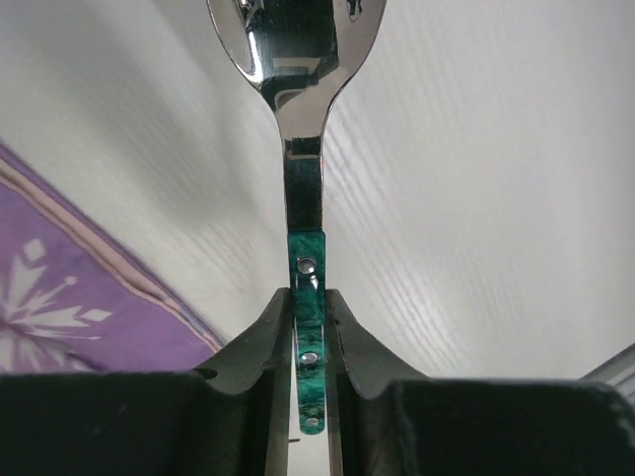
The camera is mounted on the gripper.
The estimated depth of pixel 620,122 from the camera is 21.9 centimeters.
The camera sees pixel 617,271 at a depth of 27.8 centimeters.
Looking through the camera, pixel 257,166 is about 16.9 centimeters away.
